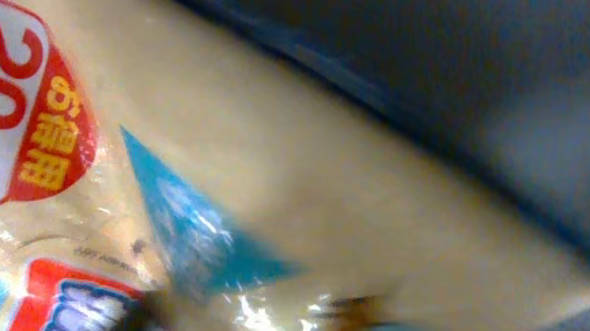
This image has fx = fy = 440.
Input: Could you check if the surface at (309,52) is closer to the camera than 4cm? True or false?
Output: false
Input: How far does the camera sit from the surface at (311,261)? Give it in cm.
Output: Around 8.5cm.
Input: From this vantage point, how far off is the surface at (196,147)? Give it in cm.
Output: It's roughly 8.2cm from the lens.
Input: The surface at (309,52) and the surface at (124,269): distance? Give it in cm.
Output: approx 5.8cm
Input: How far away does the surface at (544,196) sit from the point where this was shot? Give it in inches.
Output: Around 3.3in.
